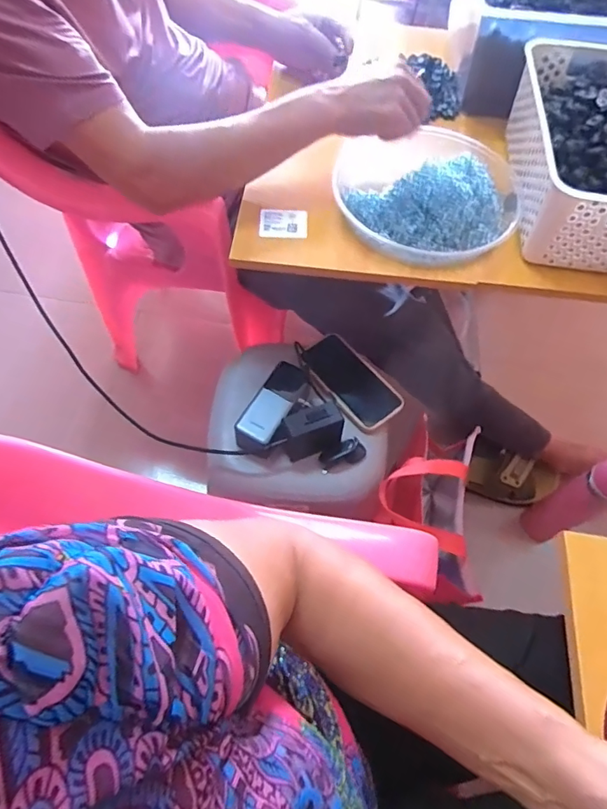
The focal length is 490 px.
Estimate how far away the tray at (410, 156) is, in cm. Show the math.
Endpoints: (332, 193), (516, 193)
Real size ≈ 23.2 cm
Apparent size = 516 - 332 = 184 px
Distance = focal length · real size / apparent size = 490 · 23.2 / 184 = 61.8 cm
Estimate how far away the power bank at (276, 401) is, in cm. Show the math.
Endpoints: (298, 366), (242, 450)
Real size ≈ 13.8 cm
Apparent size = √((298 - 242)² + (450 - 366)²) = 101 px
Distance = focal length · real size / apparent size = 490 · 13.8 / 101 = 67.0 cm
